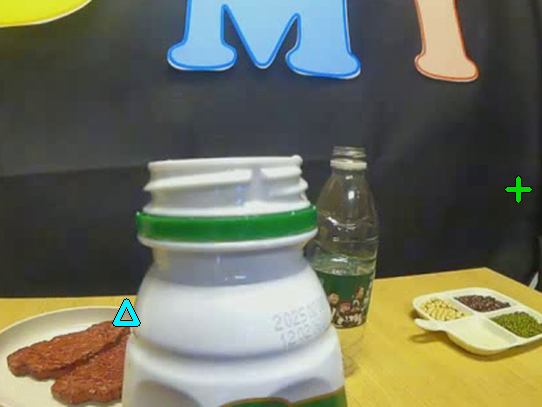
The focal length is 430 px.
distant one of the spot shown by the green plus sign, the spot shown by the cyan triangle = the spot shown by the green plus sign
